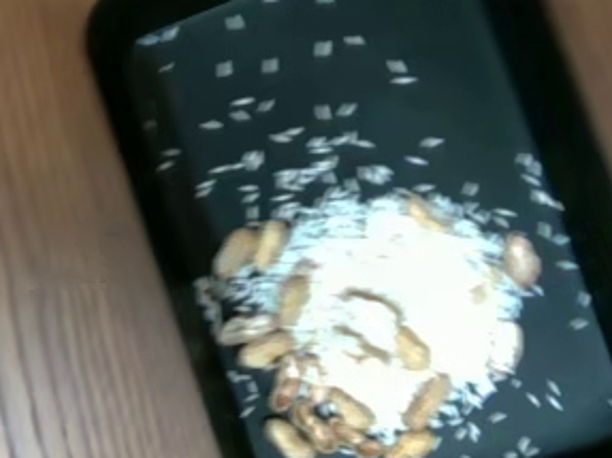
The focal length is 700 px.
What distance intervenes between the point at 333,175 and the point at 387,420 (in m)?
0.115

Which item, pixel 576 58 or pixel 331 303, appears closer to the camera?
pixel 331 303

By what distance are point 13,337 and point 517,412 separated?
241 mm

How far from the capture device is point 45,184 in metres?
0.330

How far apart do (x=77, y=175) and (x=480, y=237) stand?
0.192m

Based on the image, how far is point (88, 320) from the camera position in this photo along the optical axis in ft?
1.074

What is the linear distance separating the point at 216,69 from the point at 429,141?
0.105m

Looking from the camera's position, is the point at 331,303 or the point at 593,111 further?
the point at 593,111

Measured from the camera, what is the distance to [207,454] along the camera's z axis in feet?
1.070

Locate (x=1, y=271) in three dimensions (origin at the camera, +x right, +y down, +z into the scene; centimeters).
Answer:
(-15.2, 2.1, 32.7)

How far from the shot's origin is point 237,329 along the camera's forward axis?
1.063ft

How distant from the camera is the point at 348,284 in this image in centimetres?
32.2

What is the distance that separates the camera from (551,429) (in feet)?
1.083

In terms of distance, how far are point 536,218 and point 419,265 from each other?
57 mm

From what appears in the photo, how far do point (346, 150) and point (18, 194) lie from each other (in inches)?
6.37

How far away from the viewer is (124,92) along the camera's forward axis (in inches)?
12.98

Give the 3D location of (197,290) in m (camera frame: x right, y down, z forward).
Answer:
(-0.052, 0.030, 0.326)

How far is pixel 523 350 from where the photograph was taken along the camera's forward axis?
331 millimetres

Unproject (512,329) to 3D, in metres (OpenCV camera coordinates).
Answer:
(0.091, 0.046, 0.329)

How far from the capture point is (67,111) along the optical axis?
1.091ft
